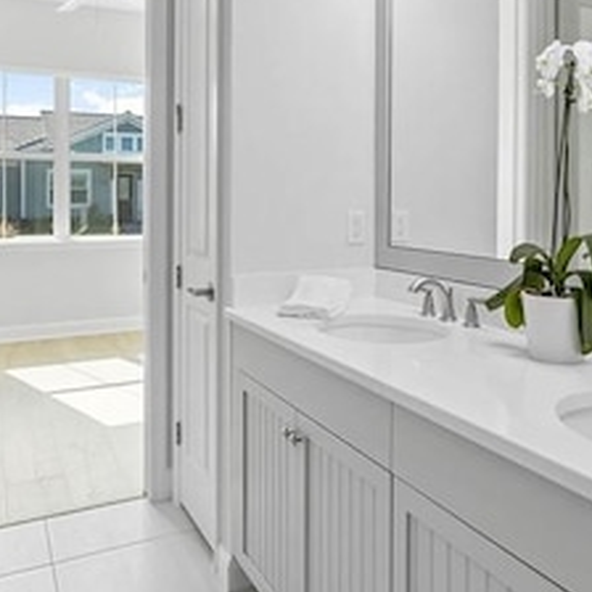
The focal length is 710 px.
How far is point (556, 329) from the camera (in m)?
1.421
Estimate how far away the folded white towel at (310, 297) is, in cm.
195.9
